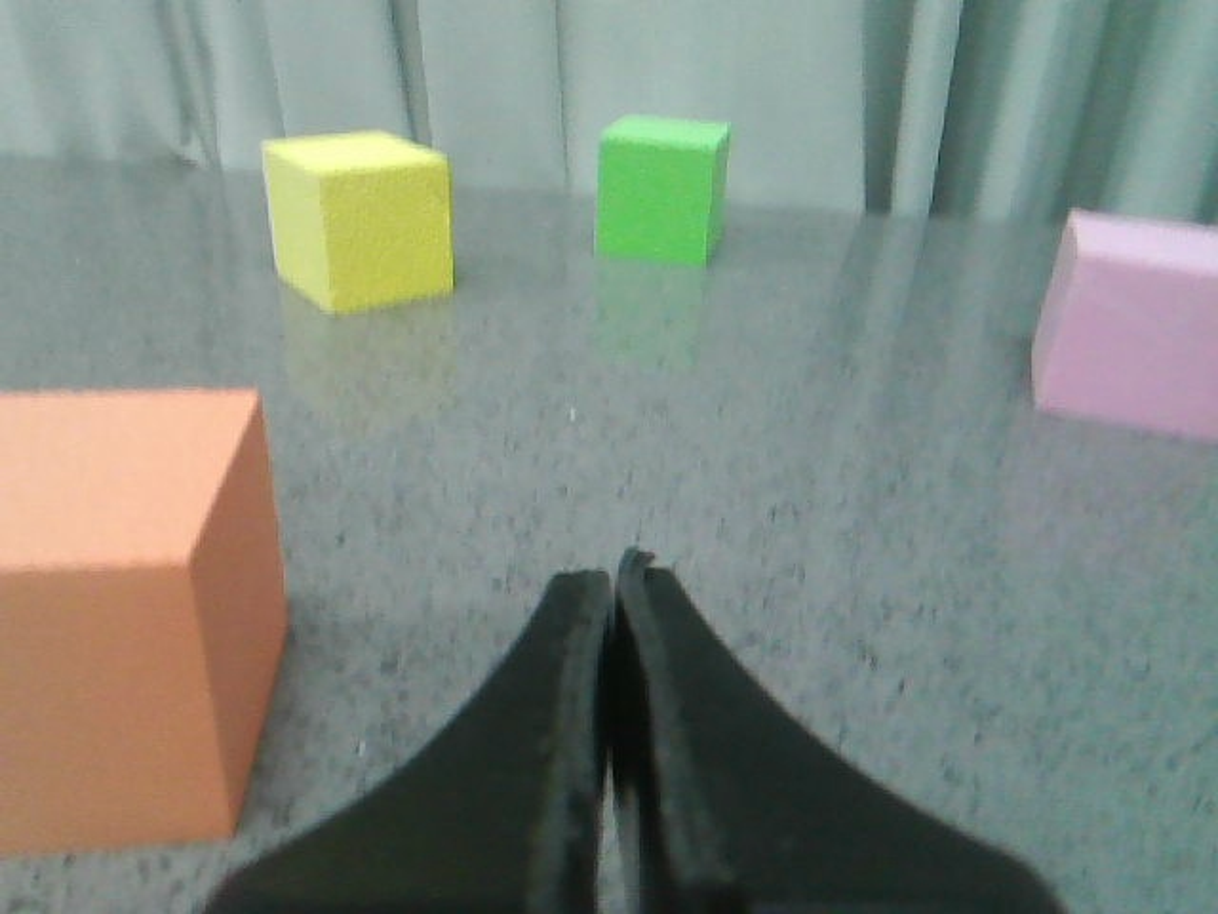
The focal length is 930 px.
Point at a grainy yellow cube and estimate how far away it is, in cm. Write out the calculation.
Location: (360, 219)
Edge pixels: (272, 227), (449, 216)
Span in pixels = √((449 − 272)² + (227 − 216)²) = 177 px
Physical span ≈ 8.2 cm
Distance from the camera = focal length × physical span / span in pixels = 930 × 8.2 / 177 = 43.1 cm
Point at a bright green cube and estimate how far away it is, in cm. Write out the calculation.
Location: (663, 189)
Edge pixels: (598, 184), (721, 194)
Span in pixels = √((721 − 598)² + (194 − 184)²) = 123 px
Physical span ≈ 6.4 cm
Distance from the camera = focal length × physical span / span in pixels = 930 × 6.4 / 123 = 48.4 cm
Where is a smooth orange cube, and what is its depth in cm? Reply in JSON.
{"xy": [120, 610], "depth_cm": 15.1}
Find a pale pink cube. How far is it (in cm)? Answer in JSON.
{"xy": [1131, 322], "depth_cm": 33.3}
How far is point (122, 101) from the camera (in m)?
0.626
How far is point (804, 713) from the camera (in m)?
0.210
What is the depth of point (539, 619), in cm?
10.3
